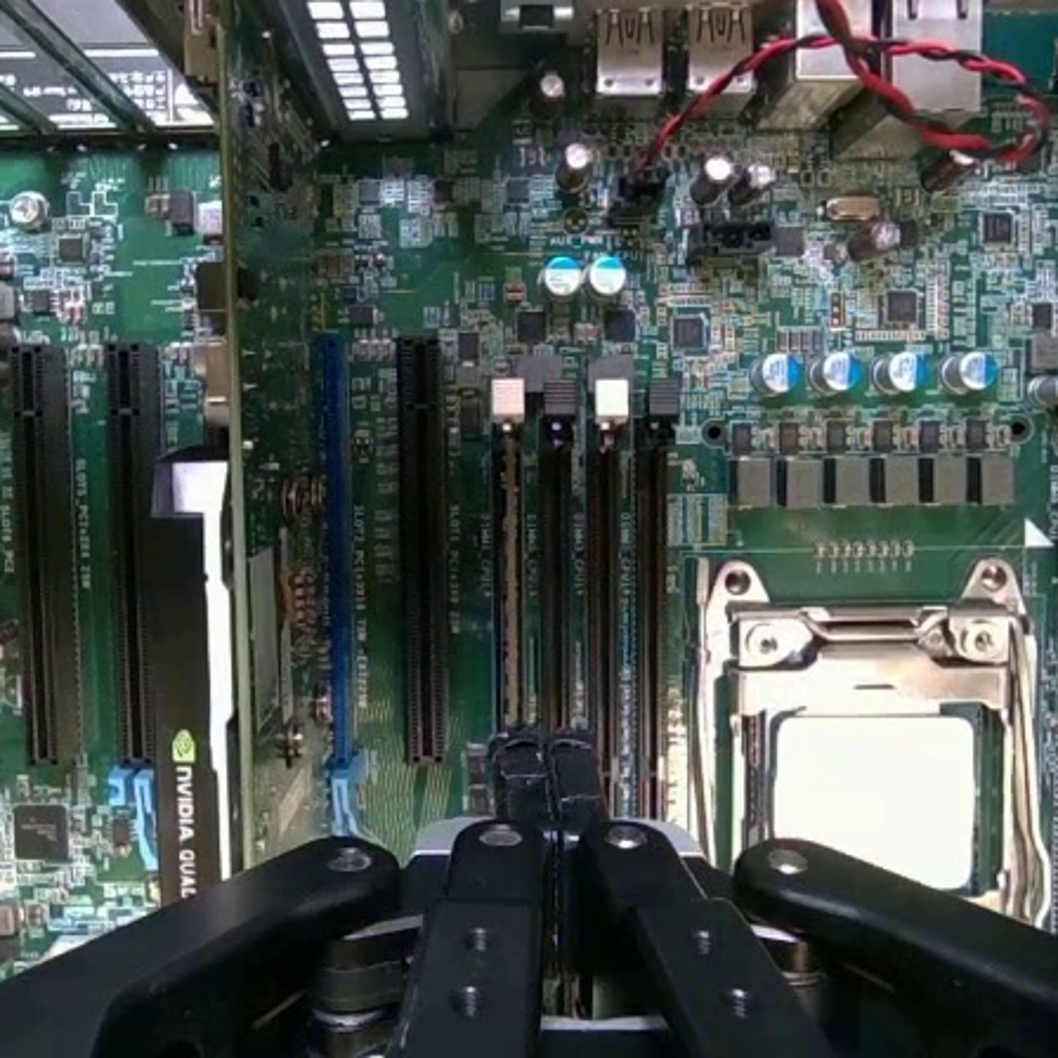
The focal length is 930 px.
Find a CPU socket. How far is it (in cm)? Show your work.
Pixel: (870, 740)
Opposite edges: (700, 743), (1033, 740)
Span in pixels = sqrt((1033 - 700)^2 + (743 - 740)^2) = 333 px
Actual span: about 7.3 cm
Depth = focal length * actual span / span in pixels = 930 * 7.3 / 333 = 20.4 cm
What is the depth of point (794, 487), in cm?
19.7
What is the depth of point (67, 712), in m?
0.202
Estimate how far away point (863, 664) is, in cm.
19.9
